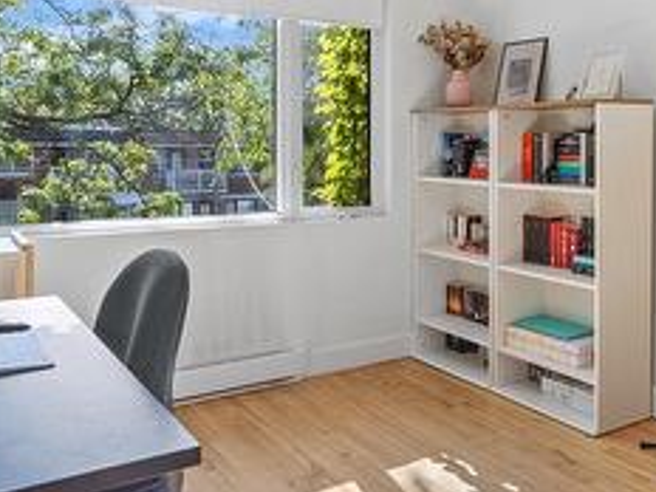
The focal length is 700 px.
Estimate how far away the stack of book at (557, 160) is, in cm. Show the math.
Endpoints: (519, 157), (594, 157)
Actual size: about 33.3 cm
Apparent size = 594 - 519 = 75 px
Distance = focal length * actual size / apparent size = 700 * 33.3 / 75 = 310.8 cm
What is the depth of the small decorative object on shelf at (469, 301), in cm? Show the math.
Endpoints: (444, 303), (489, 303)
Actual size: about 23.7 cm
Apparent size = 489 - 444 = 45 px
Distance = focal length * actual size / apparent size = 700 * 23.7 / 45 = 368.7 cm
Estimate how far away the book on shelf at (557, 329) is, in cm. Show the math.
Endpoints: (516, 319), (591, 335)
Actual size: about 34.7 cm
Apparent size = sqrt((591 - 516)^2 + (335 - 319)^2) = 77 px
Distance = focal length * actual size / apparent size = 700 * 34.7 / 77 = 315.5 cm
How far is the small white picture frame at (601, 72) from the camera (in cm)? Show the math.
Endpoints: (601, 53), (601, 99)
Actual size: about 20.5 cm
Apparent size = 99 - 53 = 46 px
Distance = focal length * actual size / apparent size = 700 * 20.5 / 46 = 312.0 cm
